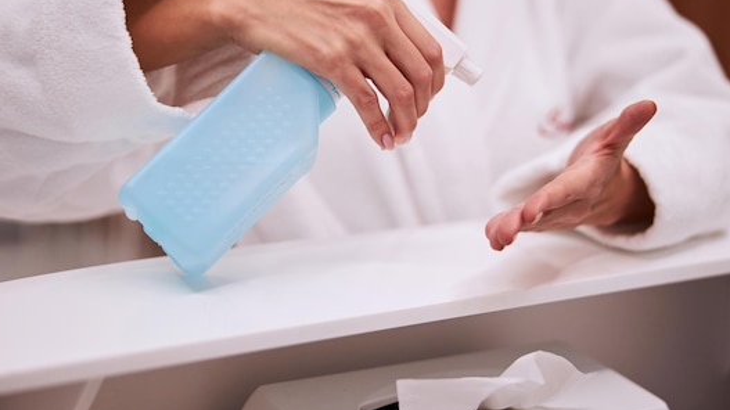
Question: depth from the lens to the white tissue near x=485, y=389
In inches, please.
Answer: around 29.4 inches

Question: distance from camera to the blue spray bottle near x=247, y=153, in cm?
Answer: around 77.2 centimetres

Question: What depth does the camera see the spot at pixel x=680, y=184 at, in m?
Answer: around 0.923 metres

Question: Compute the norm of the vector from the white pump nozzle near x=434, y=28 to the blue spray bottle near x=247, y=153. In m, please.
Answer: around 0.134 metres

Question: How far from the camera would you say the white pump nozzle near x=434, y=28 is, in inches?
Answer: around 32.1 inches

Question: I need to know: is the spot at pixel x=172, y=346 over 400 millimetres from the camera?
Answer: yes

